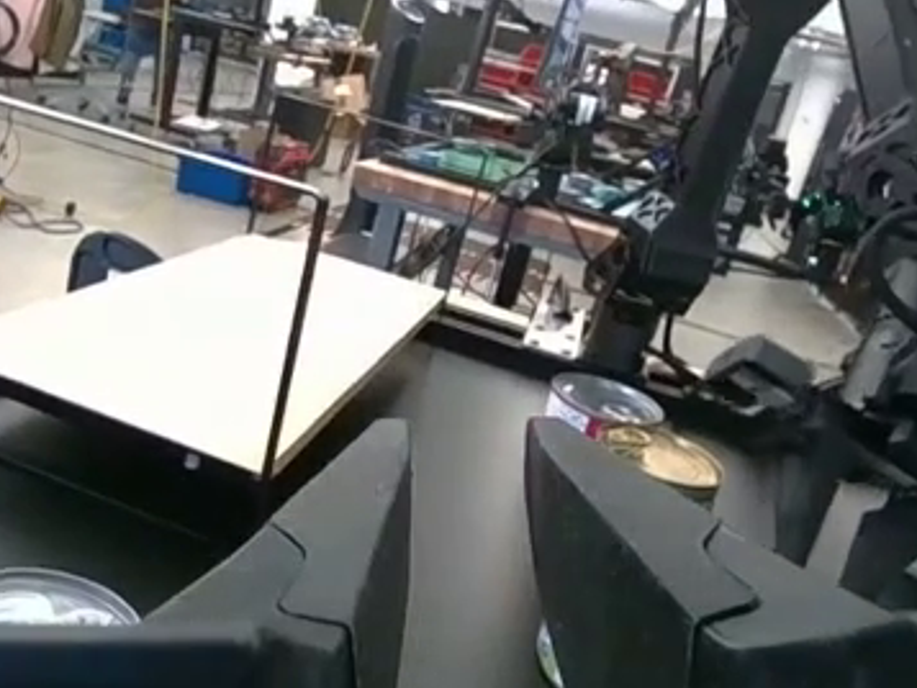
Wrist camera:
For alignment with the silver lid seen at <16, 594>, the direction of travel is left.
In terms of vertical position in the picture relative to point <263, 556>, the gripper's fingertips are further up.
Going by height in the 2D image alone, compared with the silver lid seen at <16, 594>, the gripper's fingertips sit higher.
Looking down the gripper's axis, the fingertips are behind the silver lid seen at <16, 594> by 5.5 in.
